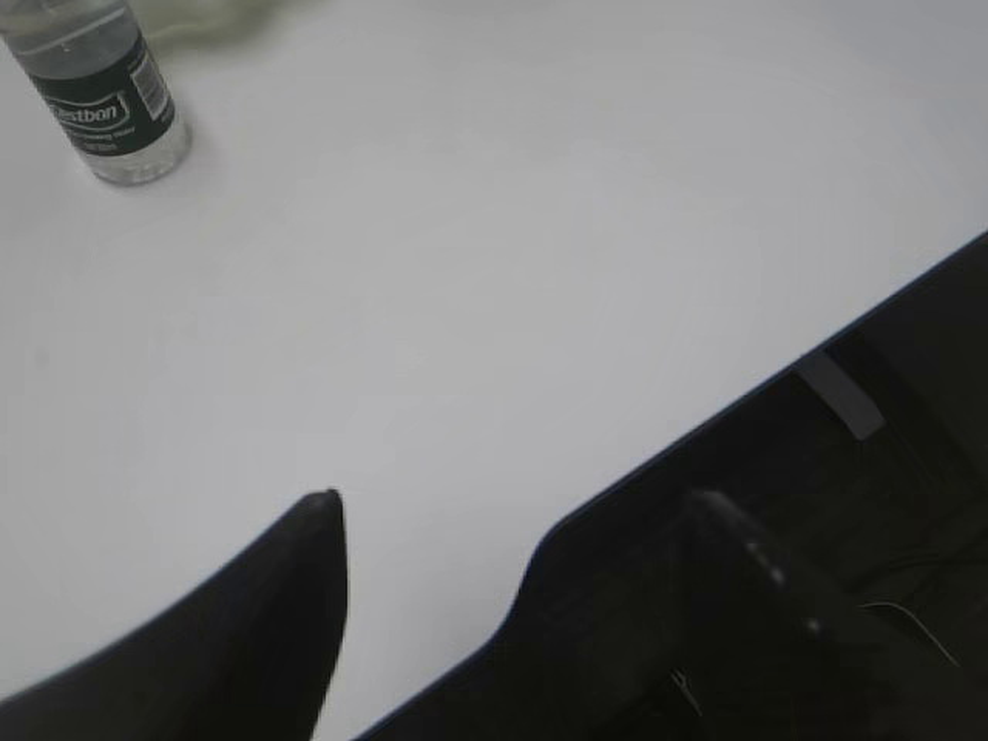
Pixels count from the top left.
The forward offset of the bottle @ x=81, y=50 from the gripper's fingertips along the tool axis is 284 mm.
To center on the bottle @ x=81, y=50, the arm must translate left.
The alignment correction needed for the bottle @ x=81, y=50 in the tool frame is 199 mm to the left and 71 mm up.
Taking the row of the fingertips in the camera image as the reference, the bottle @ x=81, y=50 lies above it.
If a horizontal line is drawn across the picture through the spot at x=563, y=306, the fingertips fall below it.
